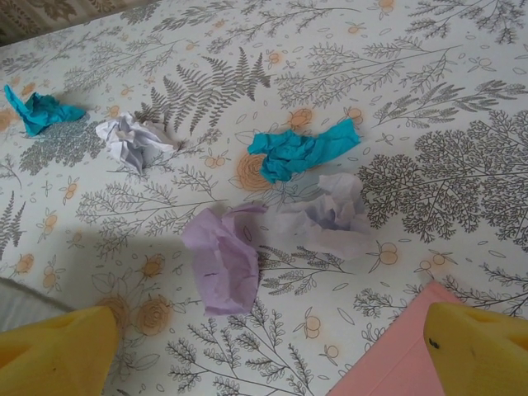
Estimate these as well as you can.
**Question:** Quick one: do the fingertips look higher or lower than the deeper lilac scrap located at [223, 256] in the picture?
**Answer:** lower

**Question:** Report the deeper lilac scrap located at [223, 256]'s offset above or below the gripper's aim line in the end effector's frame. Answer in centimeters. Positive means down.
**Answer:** 5.6

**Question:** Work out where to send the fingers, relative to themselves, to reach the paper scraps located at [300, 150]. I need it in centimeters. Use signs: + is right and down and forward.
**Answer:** [2.5, -0.3, 15.9]

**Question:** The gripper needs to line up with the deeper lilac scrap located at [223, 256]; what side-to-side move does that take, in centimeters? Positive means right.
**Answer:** -2.9

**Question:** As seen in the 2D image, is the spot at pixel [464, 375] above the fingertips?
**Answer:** nope

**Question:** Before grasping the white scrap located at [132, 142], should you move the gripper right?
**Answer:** nope

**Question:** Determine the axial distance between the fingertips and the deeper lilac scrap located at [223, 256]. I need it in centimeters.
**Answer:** 11.1

